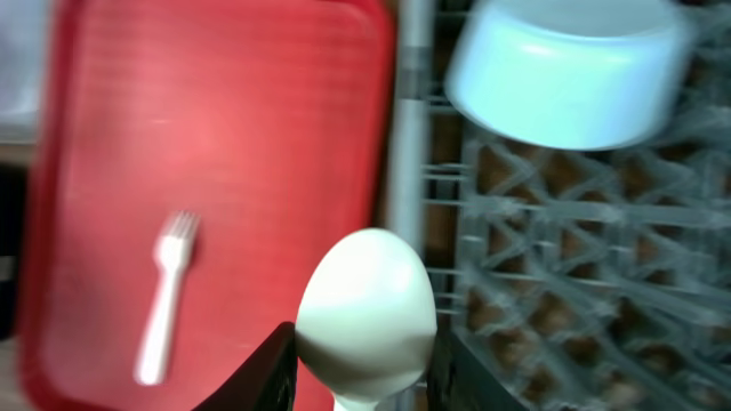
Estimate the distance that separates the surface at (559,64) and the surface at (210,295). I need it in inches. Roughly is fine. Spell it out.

Twelve inches.

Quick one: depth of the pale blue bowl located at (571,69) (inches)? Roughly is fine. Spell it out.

Seven inches.

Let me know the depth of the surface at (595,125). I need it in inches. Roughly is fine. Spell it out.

Seven inches.

